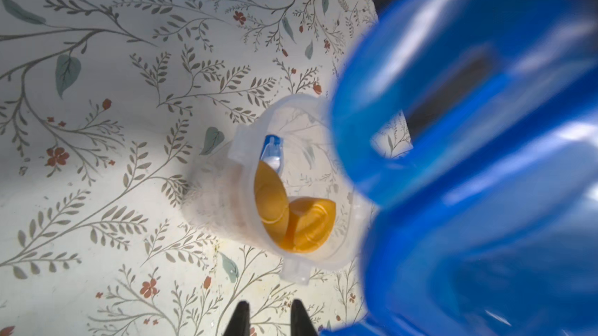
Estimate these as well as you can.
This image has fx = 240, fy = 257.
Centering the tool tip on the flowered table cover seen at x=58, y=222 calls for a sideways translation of 15 cm to the left.
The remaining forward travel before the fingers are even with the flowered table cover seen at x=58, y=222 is 7 cm.
